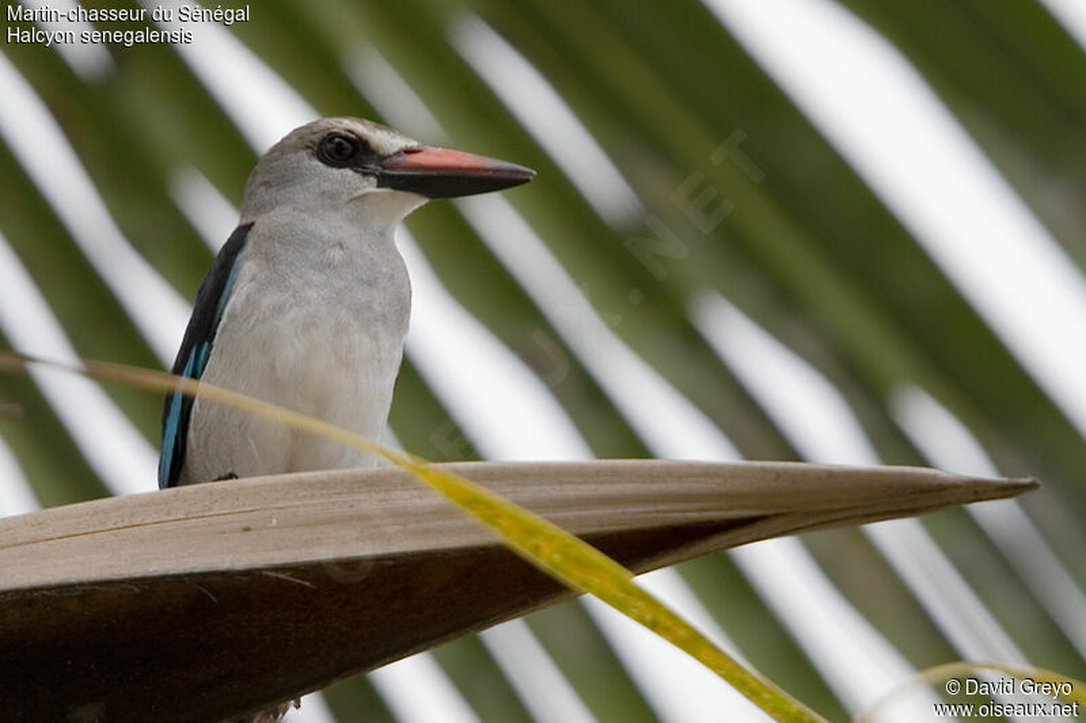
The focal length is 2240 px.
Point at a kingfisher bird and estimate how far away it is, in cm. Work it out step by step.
Pixel: (311, 300)
Endpoints: (211, 479), (401, 134)
Apparent size = √((401 - 211)² + (479 - 134)²) = 394 px
Real size ≈ 10.7 cm
Distance = focal length × real size / apparent size = 2240 × 10.7 / 394 = 60.8 cm
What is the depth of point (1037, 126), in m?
0.382
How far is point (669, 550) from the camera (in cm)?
33.5
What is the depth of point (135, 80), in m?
0.470
